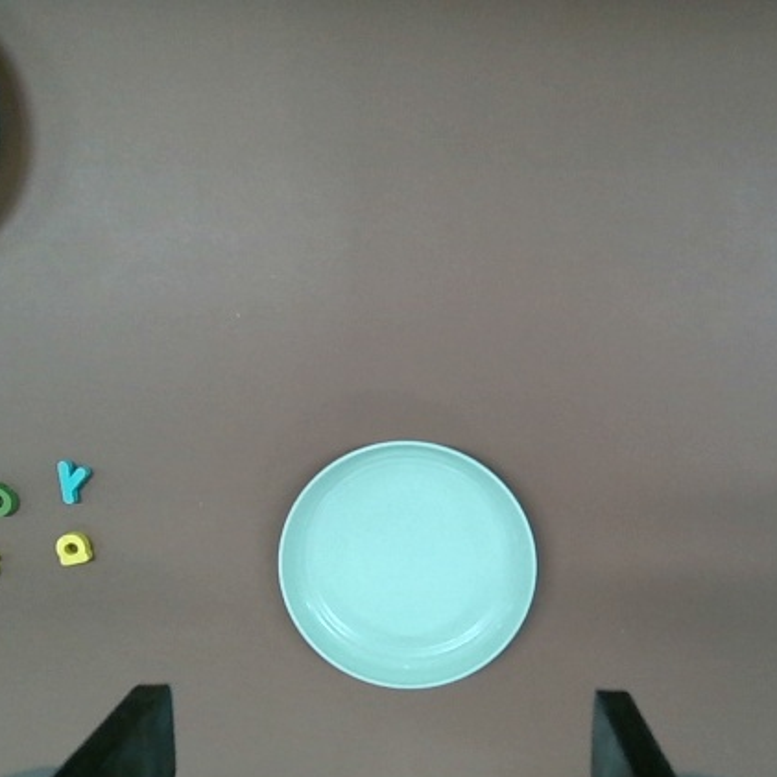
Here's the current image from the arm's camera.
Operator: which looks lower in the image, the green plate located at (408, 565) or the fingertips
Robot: The fingertips are lower in the image.
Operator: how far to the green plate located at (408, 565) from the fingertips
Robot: 0.404 meters from the fingertips.
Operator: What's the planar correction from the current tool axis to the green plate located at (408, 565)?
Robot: Go 0.007 meters left and 0.081 meters down.
